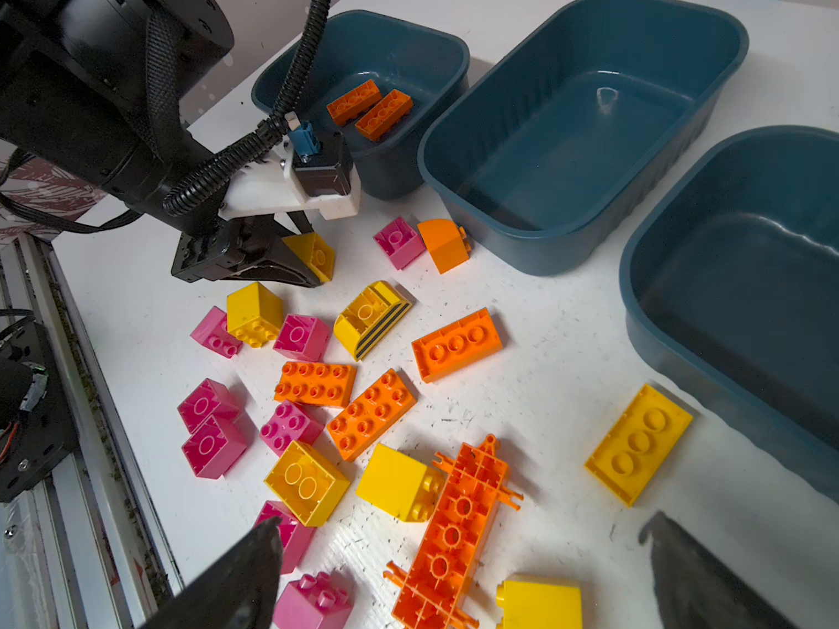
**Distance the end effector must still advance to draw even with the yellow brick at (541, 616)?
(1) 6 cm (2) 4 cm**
(2) 4 cm

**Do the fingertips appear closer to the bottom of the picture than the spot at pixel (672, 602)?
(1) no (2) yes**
(1) no

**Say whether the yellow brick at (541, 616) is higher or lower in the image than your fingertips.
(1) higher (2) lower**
(2) lower

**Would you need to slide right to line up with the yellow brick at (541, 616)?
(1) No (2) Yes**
(2) Yes

